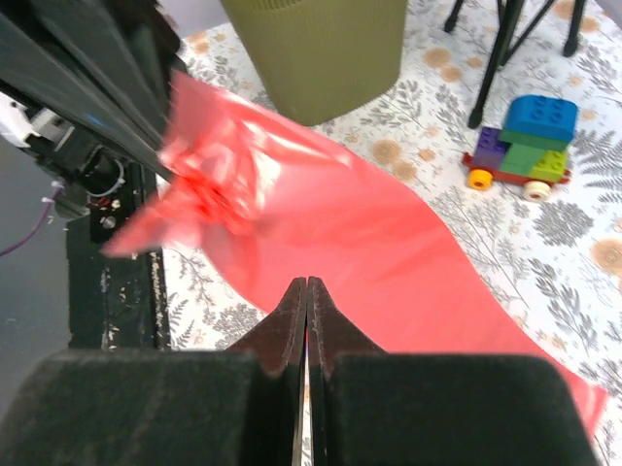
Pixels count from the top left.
distance between the spot at pixel 284,335 and the spot at pixel 288,213 (cm)	6.8
the spot at pixel 27,147 ↔ the spot at pixel 463,238 distance (cm)	53.3
farther one between the spot at pixel 284,335 and the spot at pixel 463,238	spot at pixel 463,238
3D distance between the spot at pixel 137,18 and the spot at pixel 71,231 (cm)	52.4
the spot at pixel 27,147 distance from viewpoint (cm)	45.2
closest to lens, the spot at pixel 137,18 or the spot at pixel 383,78	spot at pixel 137,18
far object the spot at pixel 71,231 vs the spot at pixel 288,213	spot at pixel 71,231
